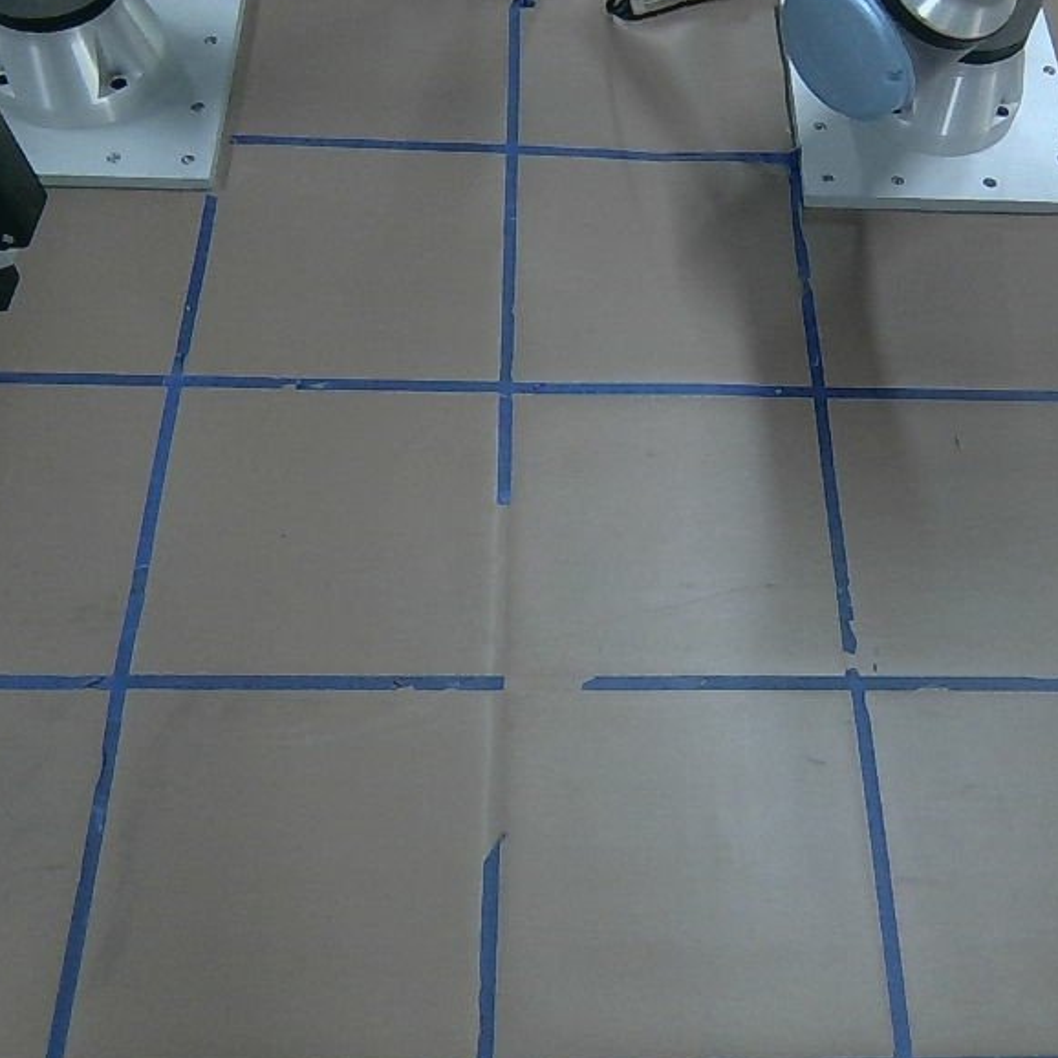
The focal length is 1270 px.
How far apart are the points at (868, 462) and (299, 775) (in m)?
0.462
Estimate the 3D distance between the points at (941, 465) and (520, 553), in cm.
32.1
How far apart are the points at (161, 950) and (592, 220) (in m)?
0.633
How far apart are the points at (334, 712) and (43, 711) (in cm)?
18.9
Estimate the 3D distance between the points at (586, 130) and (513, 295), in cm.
19.0
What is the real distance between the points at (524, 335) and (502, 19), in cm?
35.5
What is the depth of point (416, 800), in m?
0.811
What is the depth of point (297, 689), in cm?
84.3
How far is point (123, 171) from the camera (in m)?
1.049
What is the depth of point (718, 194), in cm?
108.2
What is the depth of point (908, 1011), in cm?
76.3
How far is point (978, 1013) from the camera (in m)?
0.765
